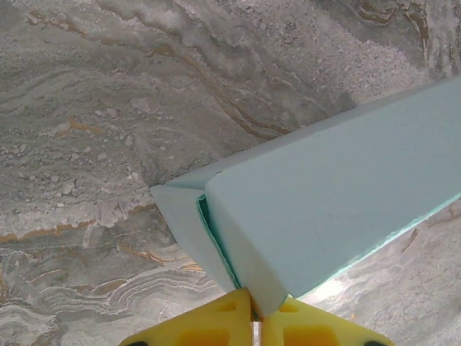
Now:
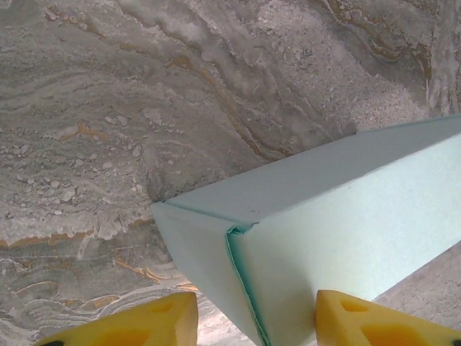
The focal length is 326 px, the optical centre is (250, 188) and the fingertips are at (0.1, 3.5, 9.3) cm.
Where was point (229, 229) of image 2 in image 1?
[200, 197]
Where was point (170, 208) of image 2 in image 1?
[162, 188]
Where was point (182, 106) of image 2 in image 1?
[168, 93]
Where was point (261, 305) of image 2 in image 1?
[236, 266]
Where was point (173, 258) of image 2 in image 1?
[177, 240]
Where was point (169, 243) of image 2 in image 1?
[170, 224]
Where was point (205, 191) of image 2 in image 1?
[196, 171]
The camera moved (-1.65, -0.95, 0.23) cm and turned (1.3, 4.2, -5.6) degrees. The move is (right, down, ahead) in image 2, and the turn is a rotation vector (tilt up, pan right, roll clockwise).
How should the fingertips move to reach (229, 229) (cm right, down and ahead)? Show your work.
In image 1: (200, 197)
Lens distortion: small
Without the rotation = (200, 197) rotated by (-1.3, -4.2, 5.6) degrees = (174, 198)
Parallax in x = 174 − 229 = -55 px
Pixels from centre = 174 − 250 = -76 px
Depth = (focal length × move right − pixels from centre × move ahead) / parallax = (326 × (-1.65) − (-76) × 0.23) / (-55) = (-537.9 − (-17.48)) / (-55) = -520.42 / (-55) = 9.5 cm
Right of the camera = (x − centre x) × depth / focal length = (229 − 250) × 9.5 / 326 = -0.6 cm
Down from the camera = (y − centre y) × depth / focal length = (229 − 188) × 9.5 / 326 = 1.2 cm
Offset = (right, down, depth) − fingertips = (-0.6, 1.2, 9.5) − (0.1, 3.5, 9.3) = (-0.7, -2.3, 0.2) cm
Would the fingertips close on that exact spot? no
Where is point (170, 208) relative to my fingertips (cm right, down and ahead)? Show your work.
In image 1: (162, 188)
Lens distortion: small
Without the rotation = (162, 188) rotated by (-1.3, -4.2, 5.6) degrees = (136, 186)
Parallax in x = 136 − 170 = -34 px
Pixels from centre = 136 − 250 = -114 px
Depth = (focal length × move right − pixels from centre × move ahead) / parallax = (326 × (-1.65) − (-114) × 0.23) / (-34) = (-537.9 − (-26.22)) / (-34) = -511.68 / (-34) = 15.0 cm
Right of the camera = (x − centre x) × depth / focal length = (170 − 250) × 15.0 / 326 = -3.7 cm
Down from the camera = (y − centre y) × depth / focal length = (208 − 188) × 15.0 / 326 = 0.9 cm
Offset = (right, down, depth) − fingertips = (-3.7, 0.9, 15.0) − (0.1, 3.5, 9.3) = (-3.8, -2.6, 5.7) cm
Would the fingertips close on that exact spot? no
